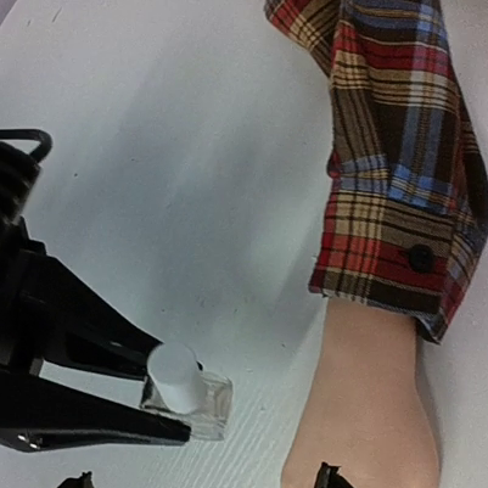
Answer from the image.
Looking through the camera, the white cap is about 13 cm away.
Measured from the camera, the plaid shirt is 18 cm away.
